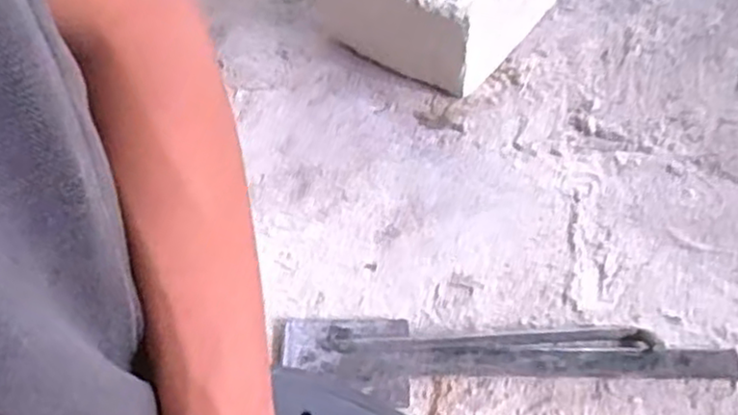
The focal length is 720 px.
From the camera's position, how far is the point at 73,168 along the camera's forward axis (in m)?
0.216

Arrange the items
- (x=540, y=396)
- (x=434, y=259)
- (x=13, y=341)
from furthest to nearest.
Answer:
1. (x=434, y=259)
2. (x=540, y=396)
3. (x=13, y=341)

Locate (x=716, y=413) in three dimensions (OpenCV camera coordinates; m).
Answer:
(0.242, 0.144, 0.521)

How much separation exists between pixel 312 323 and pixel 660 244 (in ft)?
0.948

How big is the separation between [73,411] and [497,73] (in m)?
0.567

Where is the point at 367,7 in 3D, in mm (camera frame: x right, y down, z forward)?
(-1, -192, 679)

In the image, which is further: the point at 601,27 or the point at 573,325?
the point at 601,27

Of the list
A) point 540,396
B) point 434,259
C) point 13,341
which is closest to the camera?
point 13,341

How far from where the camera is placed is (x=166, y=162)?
11.14 inches

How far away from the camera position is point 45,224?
222 millimetres

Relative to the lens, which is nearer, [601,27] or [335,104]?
[335,104]

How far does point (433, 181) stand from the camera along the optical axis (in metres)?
0.636

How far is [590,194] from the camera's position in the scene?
0.628 metres

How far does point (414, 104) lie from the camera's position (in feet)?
2.286

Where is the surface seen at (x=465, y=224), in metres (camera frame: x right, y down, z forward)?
(0.081, 0.014, 0.609)

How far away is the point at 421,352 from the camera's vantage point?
529 mm

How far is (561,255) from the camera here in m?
0.591

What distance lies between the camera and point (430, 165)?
2.127 ft

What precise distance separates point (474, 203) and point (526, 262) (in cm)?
7.0

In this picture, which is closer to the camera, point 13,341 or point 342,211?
point 13,341

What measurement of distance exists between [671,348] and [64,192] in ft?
1.519

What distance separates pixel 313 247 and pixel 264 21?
1.046ft

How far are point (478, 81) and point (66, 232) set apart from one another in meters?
0.529
